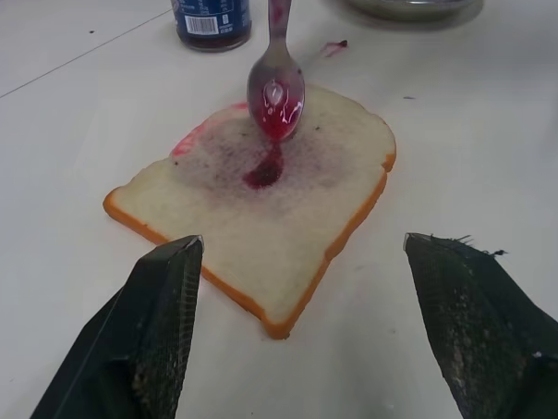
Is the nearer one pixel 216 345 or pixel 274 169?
pixel 216 345

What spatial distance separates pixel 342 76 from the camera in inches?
9.98

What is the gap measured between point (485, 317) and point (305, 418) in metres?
0.083

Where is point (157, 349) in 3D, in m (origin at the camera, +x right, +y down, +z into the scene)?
(-0.023, 0.026, 0.067)

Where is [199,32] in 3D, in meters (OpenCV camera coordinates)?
(-0.058, -0.127, 0.263)

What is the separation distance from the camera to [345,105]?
210 millimetres

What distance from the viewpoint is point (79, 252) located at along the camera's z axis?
0.551 ft

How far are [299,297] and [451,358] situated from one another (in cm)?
6.8

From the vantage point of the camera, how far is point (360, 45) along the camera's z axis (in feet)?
0.913

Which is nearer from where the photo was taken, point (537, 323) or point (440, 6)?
point (537, 323)

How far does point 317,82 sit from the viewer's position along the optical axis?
25.0 centimetres

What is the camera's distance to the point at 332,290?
6.10 inches

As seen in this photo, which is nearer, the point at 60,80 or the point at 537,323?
the point at 537,323

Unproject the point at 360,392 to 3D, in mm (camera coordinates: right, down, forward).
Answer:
(29, 66, 129)

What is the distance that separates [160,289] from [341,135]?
0.148 m

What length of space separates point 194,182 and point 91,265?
6.0 cm

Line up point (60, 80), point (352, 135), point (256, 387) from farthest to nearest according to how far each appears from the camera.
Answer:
point (60, 80), point (352, 135), point (256, 387)

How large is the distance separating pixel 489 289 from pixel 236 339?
0.099m

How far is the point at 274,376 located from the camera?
0.437 feet

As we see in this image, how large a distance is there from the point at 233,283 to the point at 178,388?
2.66 inches

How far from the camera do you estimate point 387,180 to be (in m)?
0.194

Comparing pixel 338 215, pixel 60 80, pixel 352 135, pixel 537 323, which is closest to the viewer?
pixel 537 323

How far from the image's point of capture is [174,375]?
76mm
